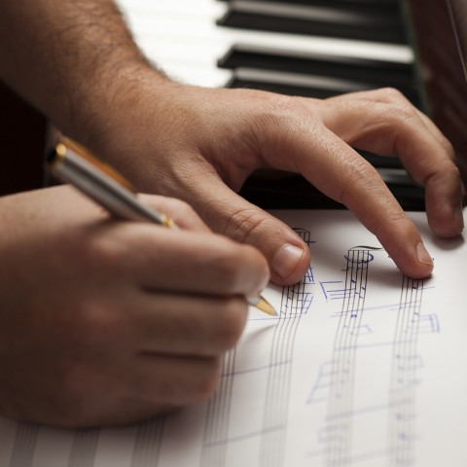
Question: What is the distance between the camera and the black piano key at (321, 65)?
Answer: approximately 481 mm

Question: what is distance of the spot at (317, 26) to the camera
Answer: approximately 499 mm

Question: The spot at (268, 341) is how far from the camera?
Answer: approximately 349 mm

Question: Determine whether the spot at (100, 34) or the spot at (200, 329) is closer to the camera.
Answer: the spot at (200, 329)

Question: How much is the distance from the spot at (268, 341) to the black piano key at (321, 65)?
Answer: approximately 179 mm

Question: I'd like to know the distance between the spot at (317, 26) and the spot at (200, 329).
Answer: approximately 235 mm

